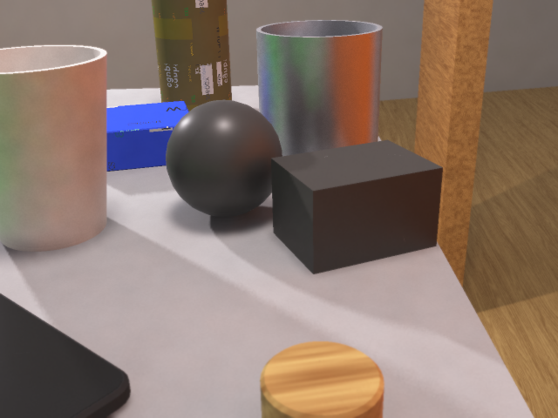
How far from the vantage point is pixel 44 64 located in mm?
359

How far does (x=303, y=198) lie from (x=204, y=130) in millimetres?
71

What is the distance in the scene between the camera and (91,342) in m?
0.26

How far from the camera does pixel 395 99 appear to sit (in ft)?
13.44

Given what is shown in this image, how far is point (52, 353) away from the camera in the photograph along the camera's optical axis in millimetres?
236

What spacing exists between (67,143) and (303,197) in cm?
12.0

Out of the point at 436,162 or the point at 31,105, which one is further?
the point at 436,162

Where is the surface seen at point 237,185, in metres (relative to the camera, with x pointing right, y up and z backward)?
(-0.022, 0.012, -0.334)

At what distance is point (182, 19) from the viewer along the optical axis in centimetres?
53.3

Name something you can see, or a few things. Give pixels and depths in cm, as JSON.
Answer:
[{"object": "ball", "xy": [222, 158], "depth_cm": 32.8}, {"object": "cup", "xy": [52, 145], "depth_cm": 30.7}]

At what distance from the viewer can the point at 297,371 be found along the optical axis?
19.9 centimetres

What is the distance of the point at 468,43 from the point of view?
1.47m

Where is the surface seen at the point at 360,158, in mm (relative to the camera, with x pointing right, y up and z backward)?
(42, 26, -327)

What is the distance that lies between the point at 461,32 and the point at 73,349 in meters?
1.40

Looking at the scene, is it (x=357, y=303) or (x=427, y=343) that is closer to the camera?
(x=427, y=343)

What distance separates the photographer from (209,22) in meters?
0.54

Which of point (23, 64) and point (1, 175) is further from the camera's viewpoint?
point (23, 64)

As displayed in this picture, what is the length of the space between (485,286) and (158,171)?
165.6 cm
